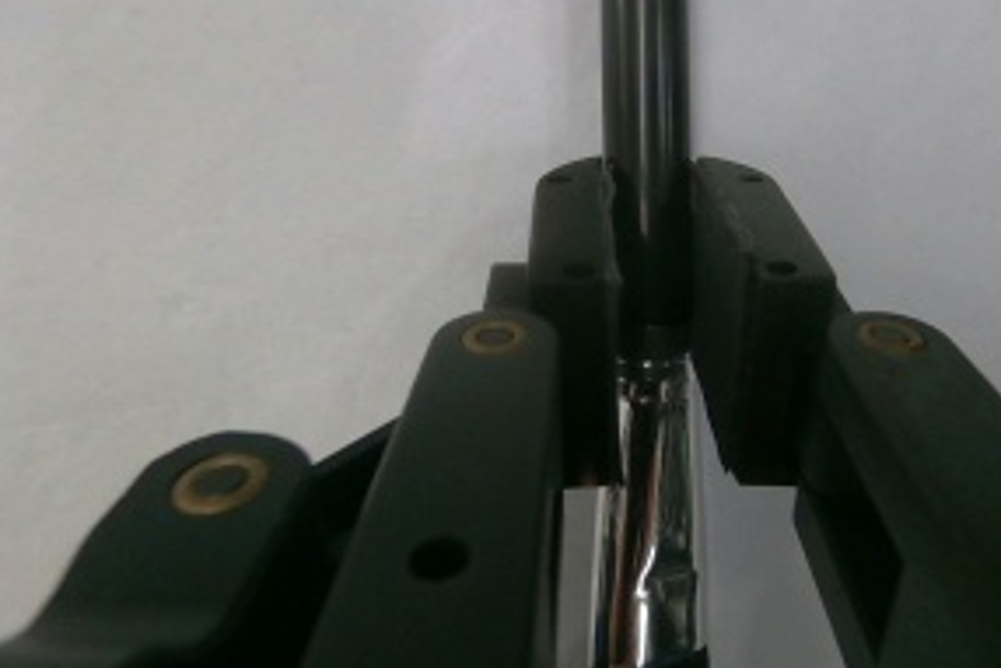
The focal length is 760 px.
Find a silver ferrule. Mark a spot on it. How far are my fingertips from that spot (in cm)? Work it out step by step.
Where the fingertips would meet: pixel (639, 261), depth: about 10.8 cm
Silver ferrule: pixel (649, 575), depth: about 9.8 cm
Forward = object depth - fingertip depth = 9.8 - 10.8 = -1.0 cm
Right of the fingertips: about 0.1 cm
Down from the fingertips: about 4.1 cm
Total distance = sqrt(forward^2 + right^2 + down^2) = sqrt((-1.0)^2 + 0.1^2 + 4.1^2) = 4.2 cm
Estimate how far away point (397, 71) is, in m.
0.115
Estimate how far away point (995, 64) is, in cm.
11.6
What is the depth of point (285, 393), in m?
0.113
